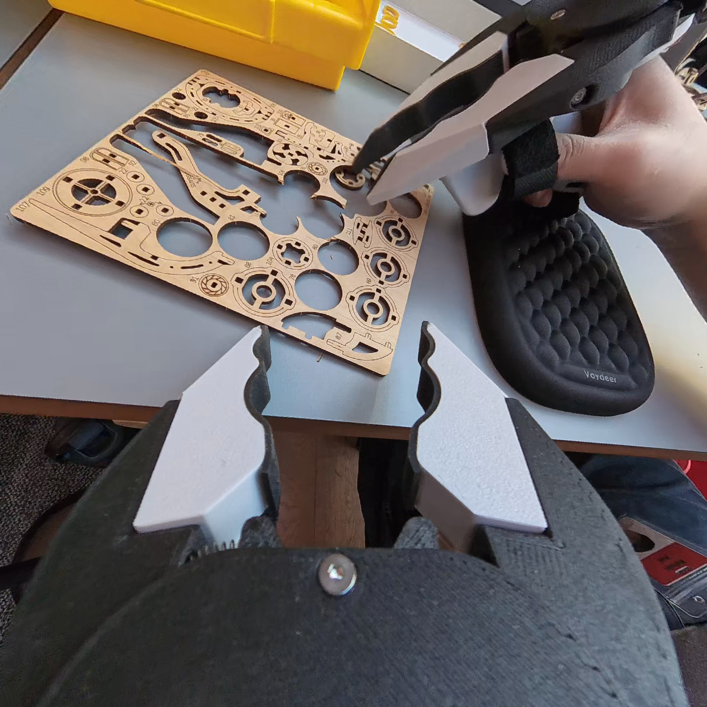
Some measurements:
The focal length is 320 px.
Give me the depth of the wooden sheet located at (272, 262). Answer: approximately 167 millimetres
Give me the range from the camera to the grey table located at (72, 323). Answer: approximately 130 millimetres
What's the straight distance from the spot at pixel (335, 299) over to the grey table located at (72, 323)? Answer: approximately 118 millimetres
Need depth of the spot at pixel (628, 201) from the camera. Answer: approximately 179 millimetres
what's the real distance the wooden sheet located at (272, 262) to the spot at pixel (225, 242) Answer: approximately 28 millimetres
How far is it from the spot at pixel (263, 73) over to the spot at pixel (67, 88)? Answer: approximately 127 millimetres
Tell me how far into the scene the spot at pixel (356, 109) sits, measured from the camera. Answer: approximately 255 millimetres
